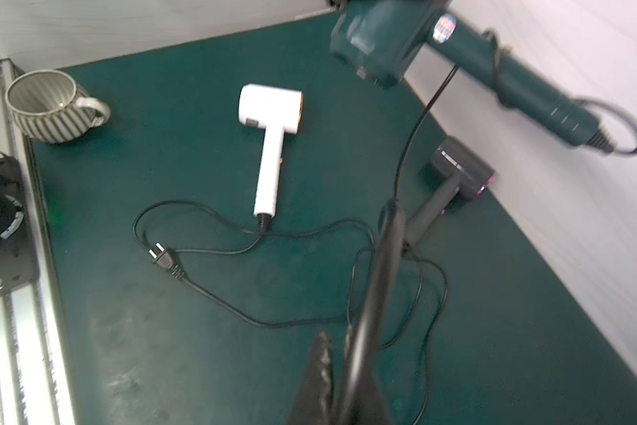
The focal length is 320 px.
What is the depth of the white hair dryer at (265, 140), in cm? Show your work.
Physical size: about 22.4 cm
Opposite edges: (254, 215), (273, 87)
Apparent size = sqrt((273 - 254)^2 + (215 - 87)^2) = 129 px
Distance = focal length * physical size / apparent size = 320 * 22.4 / 129 = 55.6 cm
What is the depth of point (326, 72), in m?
0.77
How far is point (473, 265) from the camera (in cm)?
59.4
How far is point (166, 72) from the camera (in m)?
0.67
